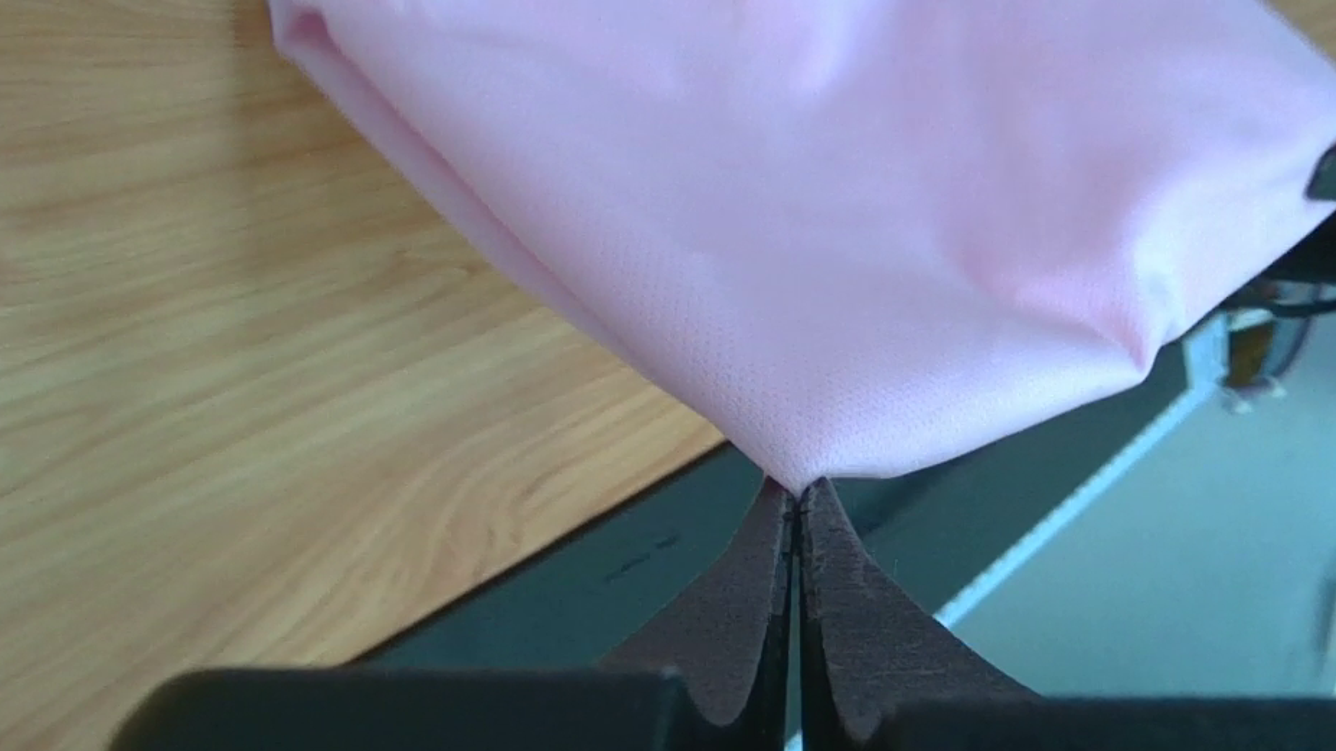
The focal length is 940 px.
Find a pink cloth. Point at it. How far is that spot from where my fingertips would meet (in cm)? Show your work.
Where the fingertips would meet: at (796, 483), depth ≈ 14.9 cm
Pink cloth: at (819, 117), depth ≈ 22.7 cm
Ahead = object depth - fingertip depth = 22.7 - 14.9 = 7.8 cm
Right of the fingertips ≈ 0.5 cm
Down from the fingertips ≈ -7.9 cm
Distance = sqrt(ahead^2 + right^2 + down^2) = sqrt(7.8^2 + 0.5^2 + (-7.9)^2) = 11.1 cm
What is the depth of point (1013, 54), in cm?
24.3
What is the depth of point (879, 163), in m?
0.227
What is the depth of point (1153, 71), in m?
0.244
